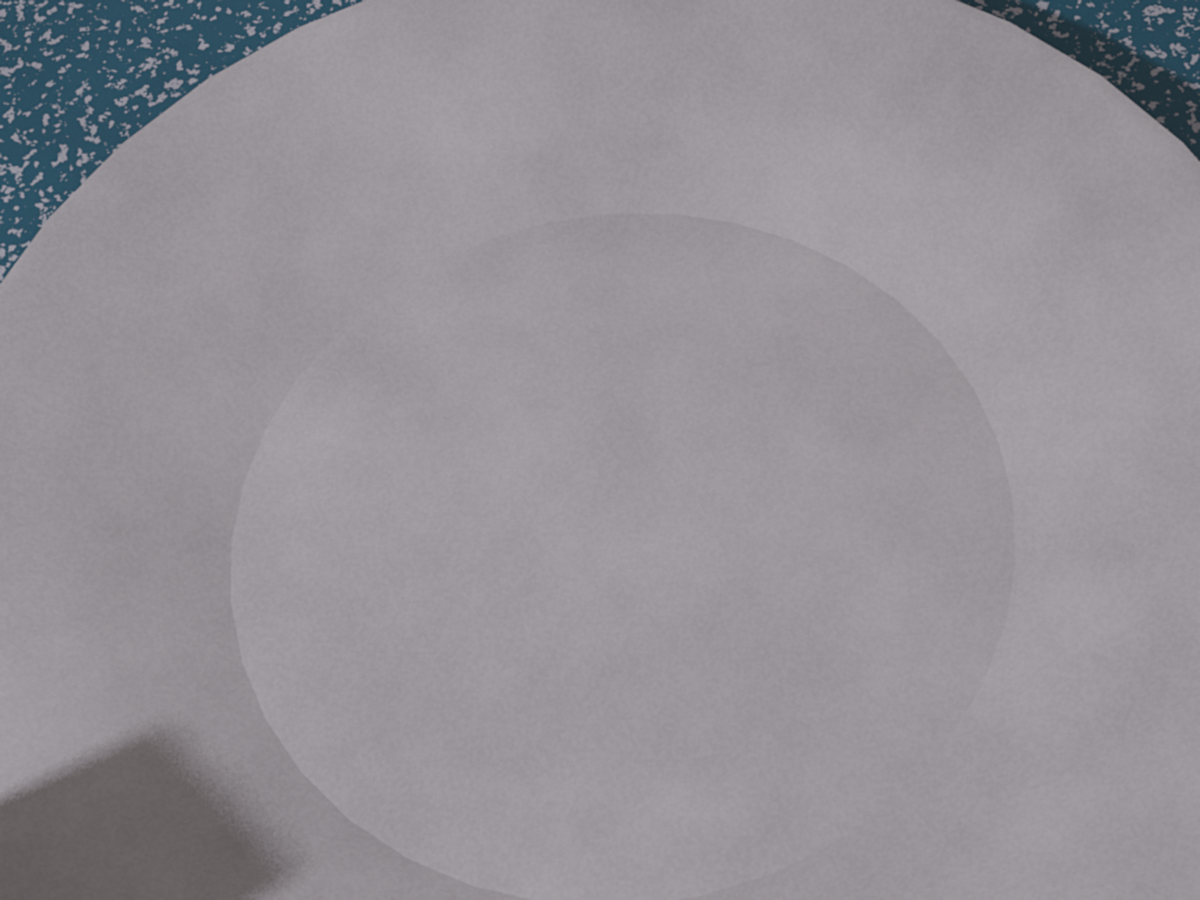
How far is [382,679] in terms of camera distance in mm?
298

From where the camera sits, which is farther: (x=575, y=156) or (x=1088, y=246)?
(x=575, y=156)

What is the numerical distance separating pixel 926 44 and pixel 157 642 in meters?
0.167

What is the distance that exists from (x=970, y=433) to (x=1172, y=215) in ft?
0.159

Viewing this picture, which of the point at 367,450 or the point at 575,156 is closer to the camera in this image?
the point at 367,450

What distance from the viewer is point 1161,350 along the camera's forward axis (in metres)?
0.303

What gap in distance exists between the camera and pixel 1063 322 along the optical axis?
31.3 centimetres

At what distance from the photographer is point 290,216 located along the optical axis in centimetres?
33.9

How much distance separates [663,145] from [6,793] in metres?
0.159

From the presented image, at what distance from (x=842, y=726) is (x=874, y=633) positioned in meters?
0.016

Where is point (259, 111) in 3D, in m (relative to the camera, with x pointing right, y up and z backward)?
(-0.061, 0.061, -0.342)

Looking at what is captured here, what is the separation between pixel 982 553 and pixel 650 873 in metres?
0.073

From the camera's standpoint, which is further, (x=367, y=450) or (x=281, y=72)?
(x=281, y=72)

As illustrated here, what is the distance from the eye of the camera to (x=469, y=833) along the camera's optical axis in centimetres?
28.3

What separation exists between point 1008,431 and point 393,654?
0.106 metres

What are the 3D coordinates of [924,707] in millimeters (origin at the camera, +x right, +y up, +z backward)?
(49, -39, -287)

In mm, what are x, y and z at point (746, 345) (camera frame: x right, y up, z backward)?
(25, 18, -324)

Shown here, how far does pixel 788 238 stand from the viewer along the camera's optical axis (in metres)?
0.336

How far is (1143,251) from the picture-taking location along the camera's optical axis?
310mm

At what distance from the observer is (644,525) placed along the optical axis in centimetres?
30.8

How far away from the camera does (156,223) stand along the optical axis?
0.333m
